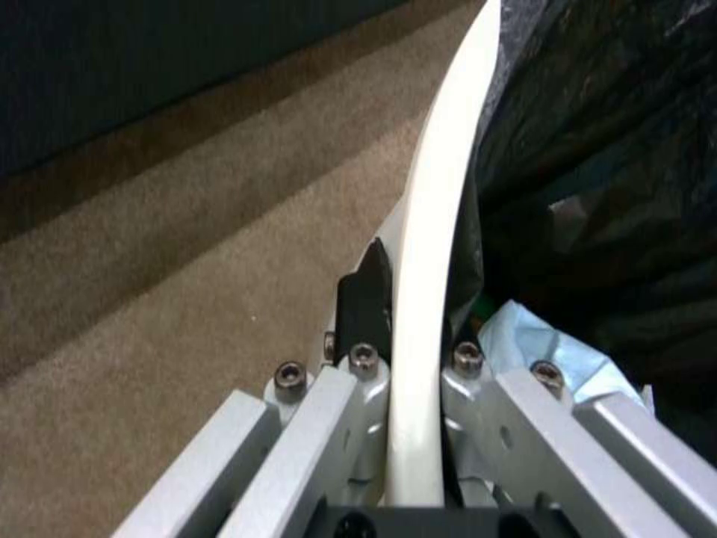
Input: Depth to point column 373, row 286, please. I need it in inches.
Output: 4.4 inches.
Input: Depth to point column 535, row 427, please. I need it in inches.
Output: 2.6 inches.
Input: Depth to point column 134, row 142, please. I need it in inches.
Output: 19.7 inches.
